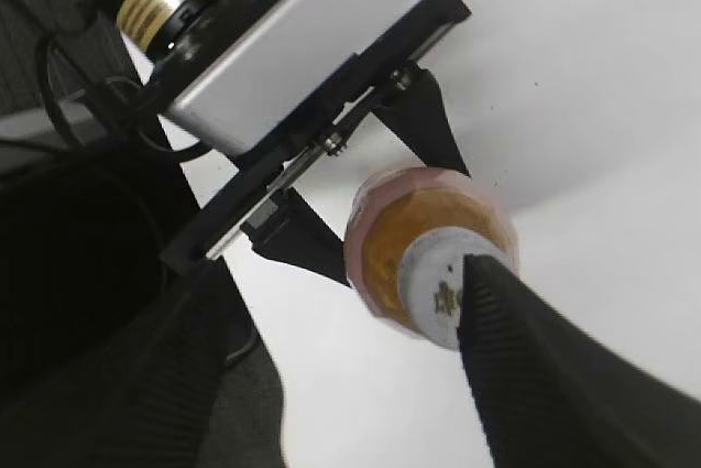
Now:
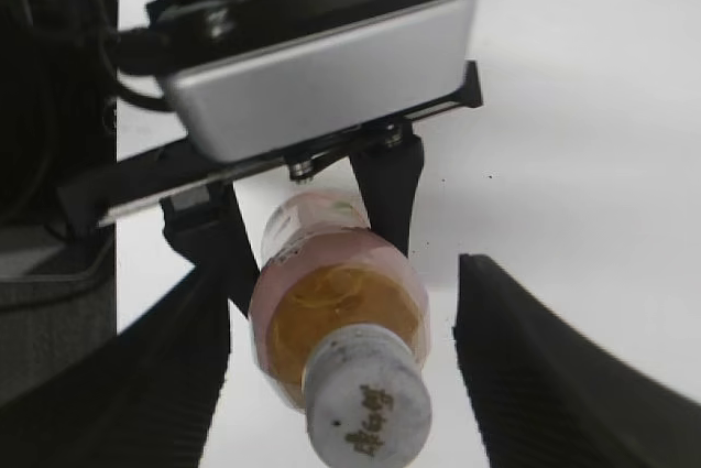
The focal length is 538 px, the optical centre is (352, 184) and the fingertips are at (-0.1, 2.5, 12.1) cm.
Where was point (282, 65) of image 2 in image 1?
[248, 53]
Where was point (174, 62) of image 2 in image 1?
[168, 95]
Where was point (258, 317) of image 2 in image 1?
[354, 276]
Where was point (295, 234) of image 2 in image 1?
[360, 200]
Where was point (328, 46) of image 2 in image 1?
[277, 19]
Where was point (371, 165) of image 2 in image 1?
[396, 113]
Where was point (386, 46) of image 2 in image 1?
out of view
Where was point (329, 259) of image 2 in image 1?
[388, 199]
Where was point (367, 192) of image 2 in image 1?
[405, 137]
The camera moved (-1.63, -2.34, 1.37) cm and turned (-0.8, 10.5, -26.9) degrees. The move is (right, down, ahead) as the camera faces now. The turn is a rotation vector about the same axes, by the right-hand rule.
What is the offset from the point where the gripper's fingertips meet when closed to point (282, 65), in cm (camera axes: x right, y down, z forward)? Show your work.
Same point in image 1: (248, 53)
Lens distortion: small
Without the rotation = (248, 53) rotated by (0.8, -10.5, 26.9) degrees = (222, -18)
Parallax in y = -18 - 65 = -83 px
Pixels from centre = -18 - 184 = -202 px
Depth = (focal length * move down - pixels from centre * move ahead) / parallax = (538 * (-2.34) - (-202) * 1.37) / (-83) = (-1258.92 - (-276.74)) / (-83) = -982.18 / (-83) = 11.8 cm
Right of the camera = (x - centre x) * depth / focal length = (282 - 352) * 11.8 / 538 = -1.5 cm
Down from the camera = (y - centre y) * depth / focal length = (65 - 184) * 11.8 / 538 = -2.6 cm
From the fingertips = (right, down, depth) - fingertips = (-1.5, -2.6, 11.8) - (-0.1, 2.5, 12.1) = (-1.4, -5.1, -0.3) cm
Between the fingers? no
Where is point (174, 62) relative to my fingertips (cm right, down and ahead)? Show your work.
Same point in image 1: (168, 95)
Lens distortion: small
Without the rotation = (168, 95) rotated by (0.8, -10.5, 26.9) degrees = (121, -23)
Parallax in y = -23 - 62 = -85 px
Pixels from centre = -23 - 184 = -207 px
Depth = (focal length * move down - pixels from centre * move ahead) / parallax = (538 * (-2.34) - (-207) * 1.37) / (-85) = (-1258.92 - (-283.59)) / (-85) = -975.33 / (-85) = 11.5 cm
Right of the camera = (x - centre x) * depth / focal length = (174 - 352) * 11.5 / 538 = -3.8 cm
Down from the camera = (y - centre y) * depth / focal length = (62 - 184) * 11.5 / 538 = -2.6 cm
From the fingertips = (right, down, depth) - fingertips = (-3.8, -2.6, 11.5) - (-0.1, 2.5, 12.1) = (-3.7, -5.1, -0.6) cm
Between the fingers? no
